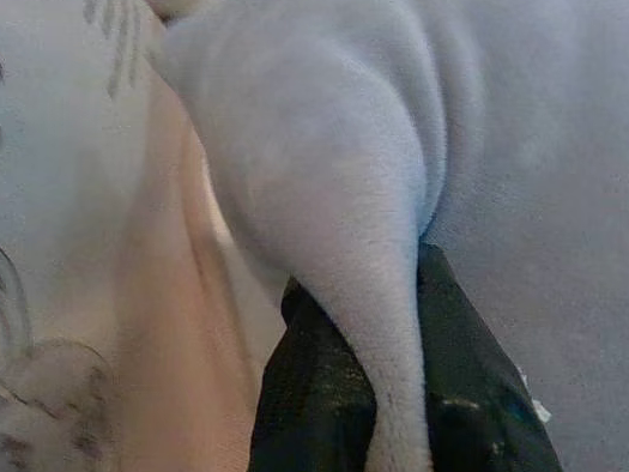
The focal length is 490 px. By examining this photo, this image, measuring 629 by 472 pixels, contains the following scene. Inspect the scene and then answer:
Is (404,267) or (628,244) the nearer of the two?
(404,267)

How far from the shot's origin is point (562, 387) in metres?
0.08

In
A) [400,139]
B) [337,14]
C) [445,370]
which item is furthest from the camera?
[337,14]

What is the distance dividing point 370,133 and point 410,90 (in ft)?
0.07

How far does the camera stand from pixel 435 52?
10.1cm

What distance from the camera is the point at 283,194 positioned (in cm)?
7.9

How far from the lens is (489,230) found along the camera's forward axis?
0.313 ft

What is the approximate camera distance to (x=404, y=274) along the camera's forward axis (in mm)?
66

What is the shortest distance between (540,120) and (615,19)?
3.5cm

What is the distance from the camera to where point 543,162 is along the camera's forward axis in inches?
3.87

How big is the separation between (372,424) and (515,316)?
44 millimetres

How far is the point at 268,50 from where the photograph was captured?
4.40 inches

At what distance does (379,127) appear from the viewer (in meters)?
0.08

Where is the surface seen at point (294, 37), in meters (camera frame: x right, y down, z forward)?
(-0.004, -0.044, 0.108)

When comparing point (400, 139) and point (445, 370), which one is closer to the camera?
point (445, 370)

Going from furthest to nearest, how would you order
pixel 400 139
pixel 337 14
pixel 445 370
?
pixel 337 14, pixel 400 139, pixel 445 370

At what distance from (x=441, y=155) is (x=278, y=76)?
37mm

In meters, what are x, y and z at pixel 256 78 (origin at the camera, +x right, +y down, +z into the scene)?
(-0.012, -0.034, 0.107)

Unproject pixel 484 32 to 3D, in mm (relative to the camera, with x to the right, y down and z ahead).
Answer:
(37, -44, 105)

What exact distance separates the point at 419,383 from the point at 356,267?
17 millimetres

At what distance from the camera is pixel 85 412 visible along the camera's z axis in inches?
8.14

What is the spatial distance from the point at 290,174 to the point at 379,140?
15 millimetres
